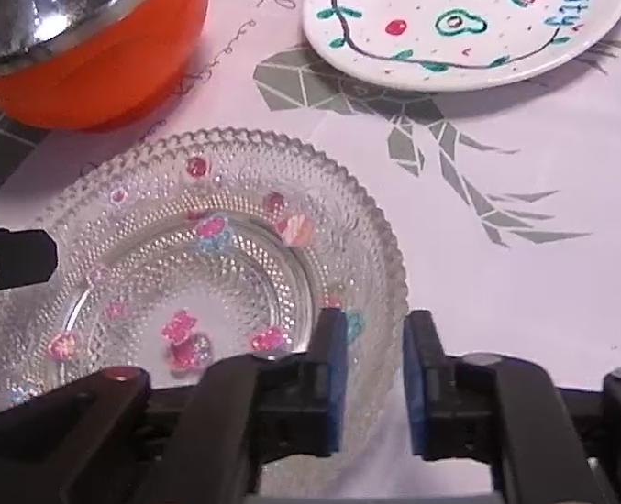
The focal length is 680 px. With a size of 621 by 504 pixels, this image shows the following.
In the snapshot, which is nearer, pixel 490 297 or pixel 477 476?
pixel 477 476

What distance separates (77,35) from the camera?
23.6 centimetres

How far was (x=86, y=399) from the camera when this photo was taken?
8.7 cm

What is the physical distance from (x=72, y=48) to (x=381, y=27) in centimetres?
13.0

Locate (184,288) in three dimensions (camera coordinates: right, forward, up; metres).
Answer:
(-0.039, 0.209, -0.011)

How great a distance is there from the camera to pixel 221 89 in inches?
11.66

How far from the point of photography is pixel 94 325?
210mm

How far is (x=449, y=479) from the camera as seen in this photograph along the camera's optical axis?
16.1 cm

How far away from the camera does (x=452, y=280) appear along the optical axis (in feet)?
0.678

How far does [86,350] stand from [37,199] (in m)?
0.115

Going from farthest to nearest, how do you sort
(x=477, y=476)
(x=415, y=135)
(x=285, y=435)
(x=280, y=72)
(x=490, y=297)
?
(x=280, y=72)
(x=415, y=135)
(x=490, y=297)
(x=477, y=476)
(x=285, y=435)

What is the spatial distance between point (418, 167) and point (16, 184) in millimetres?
190

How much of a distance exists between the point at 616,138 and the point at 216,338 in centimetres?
14.7

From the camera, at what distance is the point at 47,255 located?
0.203 metres

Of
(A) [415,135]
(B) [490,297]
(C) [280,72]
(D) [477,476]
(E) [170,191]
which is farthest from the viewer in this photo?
(C) [280,72]

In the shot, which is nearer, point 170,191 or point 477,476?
point 477,476

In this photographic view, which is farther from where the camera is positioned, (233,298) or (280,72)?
(280,72)

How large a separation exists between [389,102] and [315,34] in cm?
4.7

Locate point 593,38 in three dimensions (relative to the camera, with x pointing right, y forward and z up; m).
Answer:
(0.104, 0.230, 0.078)

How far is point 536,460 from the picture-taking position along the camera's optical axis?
69 mm

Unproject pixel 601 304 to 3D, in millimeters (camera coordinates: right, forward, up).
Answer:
(83, 186, -17)

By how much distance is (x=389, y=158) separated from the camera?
24.2 centimetres

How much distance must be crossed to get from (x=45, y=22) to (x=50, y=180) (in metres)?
0.082
